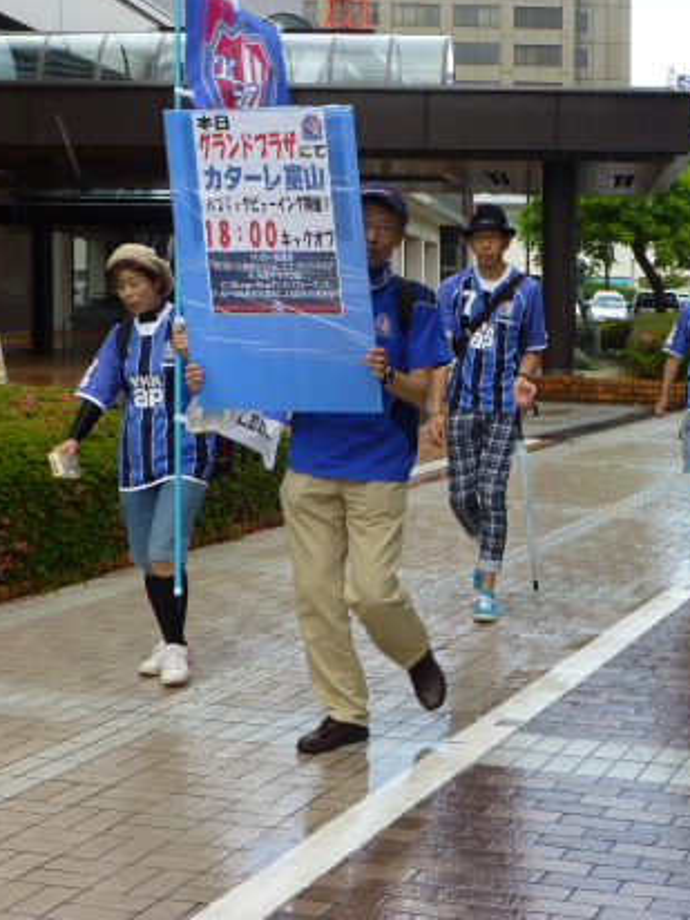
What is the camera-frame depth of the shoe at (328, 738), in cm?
517.4
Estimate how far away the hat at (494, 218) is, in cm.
735.8
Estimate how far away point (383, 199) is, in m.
5.056
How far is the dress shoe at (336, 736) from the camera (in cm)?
517.4
